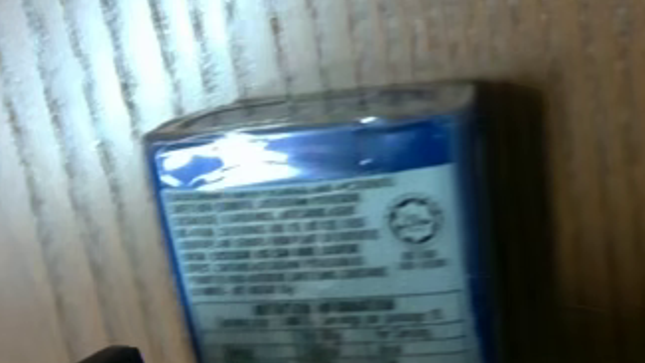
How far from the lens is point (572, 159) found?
85mm

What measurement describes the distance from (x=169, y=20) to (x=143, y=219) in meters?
0.032

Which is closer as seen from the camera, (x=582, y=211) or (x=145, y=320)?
(x=582, y=211)

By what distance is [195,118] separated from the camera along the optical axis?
0.319ft

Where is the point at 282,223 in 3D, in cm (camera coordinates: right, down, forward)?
(-0.4, 0.5, 8.0)

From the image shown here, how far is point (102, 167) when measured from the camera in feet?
0.354

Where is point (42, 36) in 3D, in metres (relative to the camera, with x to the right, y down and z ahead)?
(-0.042, -0.022, 0.104)

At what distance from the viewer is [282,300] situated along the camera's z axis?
8.3 centimetres

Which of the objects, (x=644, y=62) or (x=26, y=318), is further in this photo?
(x=26, y=318)

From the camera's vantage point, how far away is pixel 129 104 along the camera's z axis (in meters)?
0.103

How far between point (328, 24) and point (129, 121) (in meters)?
0.035

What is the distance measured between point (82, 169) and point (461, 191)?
2.55 inches

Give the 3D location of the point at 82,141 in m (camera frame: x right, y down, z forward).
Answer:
(-0.037, -0.006, 0.107)

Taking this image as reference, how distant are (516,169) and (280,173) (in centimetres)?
3.4

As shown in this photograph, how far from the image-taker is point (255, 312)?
0.085 m

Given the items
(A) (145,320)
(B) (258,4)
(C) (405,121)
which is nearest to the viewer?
(C) (405,121)

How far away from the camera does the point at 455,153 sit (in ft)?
0.234

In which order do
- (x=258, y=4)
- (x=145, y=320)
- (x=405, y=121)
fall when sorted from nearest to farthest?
(x=405, y=121)
(x=258, y=4)
(x=145, y=320)

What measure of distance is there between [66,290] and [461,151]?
7.8 centimetres

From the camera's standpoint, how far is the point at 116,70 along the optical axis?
0.102 metres

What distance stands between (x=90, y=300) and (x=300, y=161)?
5.9cm

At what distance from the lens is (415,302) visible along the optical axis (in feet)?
0.254

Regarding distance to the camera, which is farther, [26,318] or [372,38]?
[26,318]
